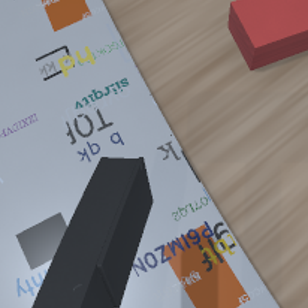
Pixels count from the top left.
Prompt: Camera-to-block at x=281, y=23 range in cm? Tell me briefly.
Response: The block at x=281, y=23 sits about 24 centimeters away.

Prompt: What's the range from the camera to the spot at x=136, y=284 in cm? Tell me briefly.
Response: Somewhere near 21 centimeters.

Prompt: How far does the book at x=5, y=174 lie from the point of view of this shot in cm? Tell me briefly.
Response: Around 23 centimeters.

